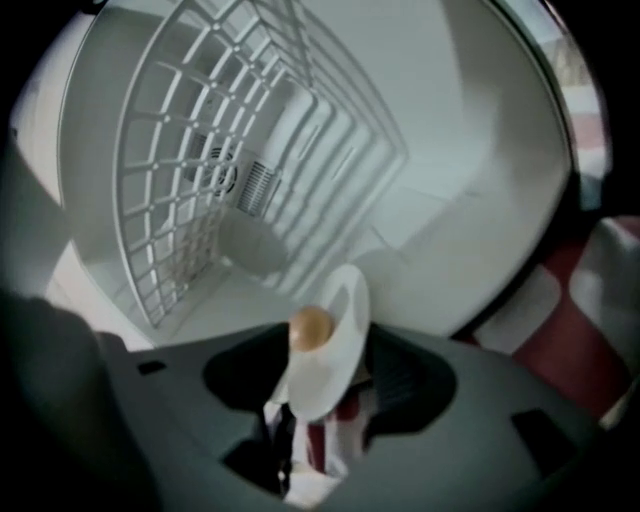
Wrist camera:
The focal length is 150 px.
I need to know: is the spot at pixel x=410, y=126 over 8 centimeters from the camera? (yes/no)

Yes.

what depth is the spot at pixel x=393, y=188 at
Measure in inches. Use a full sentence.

The spot at pixel x=393, y=188 has a depth from the camera of 7.3 inches.

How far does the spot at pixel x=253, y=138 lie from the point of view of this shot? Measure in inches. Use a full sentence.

The spot at pixel x=253, y=138 appears at a camera distance of 7.2 inches.

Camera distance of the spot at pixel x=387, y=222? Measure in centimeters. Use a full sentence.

The spot at pixel x=387, y=222 has a depth from the camera of 16.5 centimeters.

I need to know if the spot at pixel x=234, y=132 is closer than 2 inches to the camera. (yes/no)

No.

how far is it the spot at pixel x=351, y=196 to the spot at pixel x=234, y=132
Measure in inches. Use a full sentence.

The direct distance between the spot at pixel x=351, y=196 and the spot at pixel x=234, y=132 works out to 7.0 inches.

